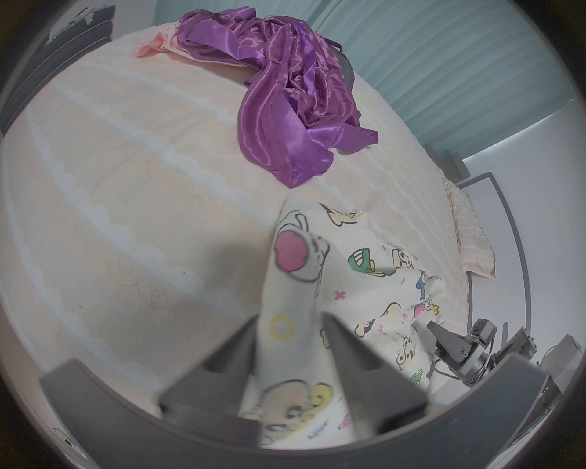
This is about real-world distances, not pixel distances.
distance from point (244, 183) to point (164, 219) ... 2.8 inches
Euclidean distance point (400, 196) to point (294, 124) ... 11.0 inches
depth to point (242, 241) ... 4.6 inches
